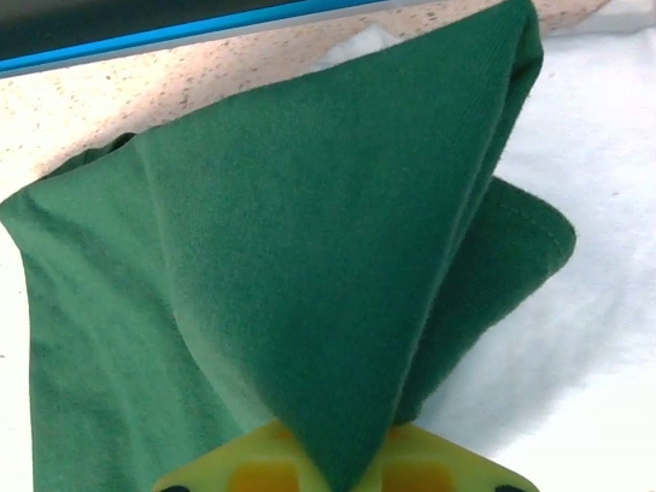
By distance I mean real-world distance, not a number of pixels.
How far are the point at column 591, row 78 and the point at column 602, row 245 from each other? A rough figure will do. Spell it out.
eight centimetres
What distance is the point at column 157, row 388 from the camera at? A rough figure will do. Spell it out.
twenty-four centimetres
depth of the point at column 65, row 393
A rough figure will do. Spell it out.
twenty-seven centimetres
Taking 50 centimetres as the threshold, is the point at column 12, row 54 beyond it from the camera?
no
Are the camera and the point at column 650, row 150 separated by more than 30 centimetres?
no
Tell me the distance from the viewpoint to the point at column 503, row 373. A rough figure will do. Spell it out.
twenty-one centimetres
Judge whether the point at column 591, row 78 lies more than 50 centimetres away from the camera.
no
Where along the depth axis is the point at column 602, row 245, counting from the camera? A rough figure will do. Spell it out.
twenty-two centimetres
